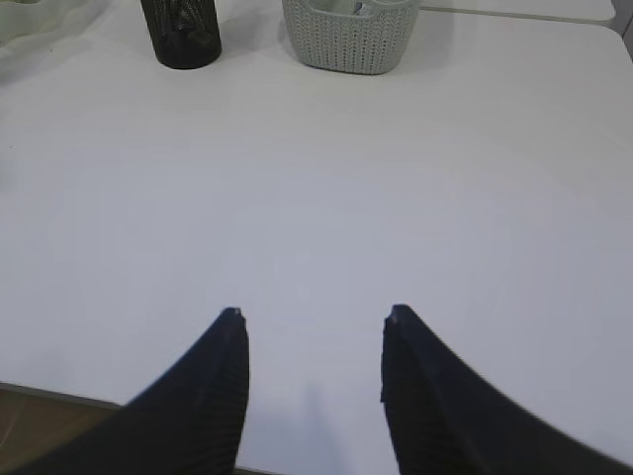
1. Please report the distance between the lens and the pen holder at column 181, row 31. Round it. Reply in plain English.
Its depth is about 55 cm.
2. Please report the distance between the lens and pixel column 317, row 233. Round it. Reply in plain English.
Its depth is about 42 cm.
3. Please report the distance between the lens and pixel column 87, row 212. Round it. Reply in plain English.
Its depth is about 43 cm.
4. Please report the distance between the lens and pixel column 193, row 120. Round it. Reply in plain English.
Its depth is about 51 cm.
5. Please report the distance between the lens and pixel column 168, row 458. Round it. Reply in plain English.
Its depth is about 6 cm.
